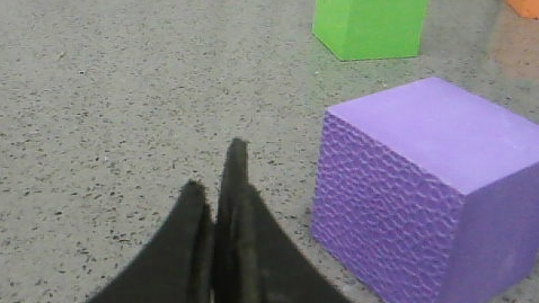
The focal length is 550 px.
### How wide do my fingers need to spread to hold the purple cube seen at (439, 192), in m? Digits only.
0.085

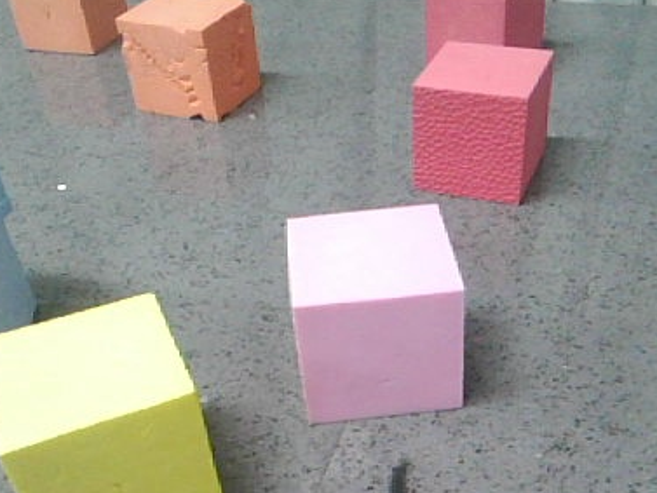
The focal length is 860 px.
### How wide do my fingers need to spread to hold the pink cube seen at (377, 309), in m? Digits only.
0.061

